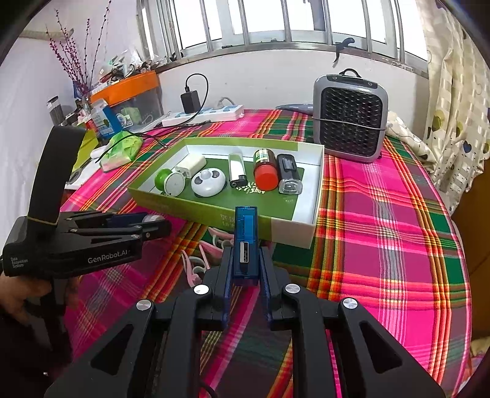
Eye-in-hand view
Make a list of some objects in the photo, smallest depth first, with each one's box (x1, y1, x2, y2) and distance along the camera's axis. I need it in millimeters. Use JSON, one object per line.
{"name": "green white cardboard box", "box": [128, 137, 324, 248], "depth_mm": 194}
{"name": "gray portable heater", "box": [313, 69, 388, 163], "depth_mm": 208}
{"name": "brown bottle red cap", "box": [254, 164, 279, 191], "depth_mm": 217}
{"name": "white oval device", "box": [191, 168, 226, 197], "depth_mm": 231}
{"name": "green white round container", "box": [154, 168, 185, 197], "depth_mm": 234}
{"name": "green plastic packet", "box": [100, 130, 143, 172], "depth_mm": 356}
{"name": "white power strip", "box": [161, 105, 244, 127], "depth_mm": 443}
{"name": "orange lidded storage box", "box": [91, 71, 163, 132], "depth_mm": 525}

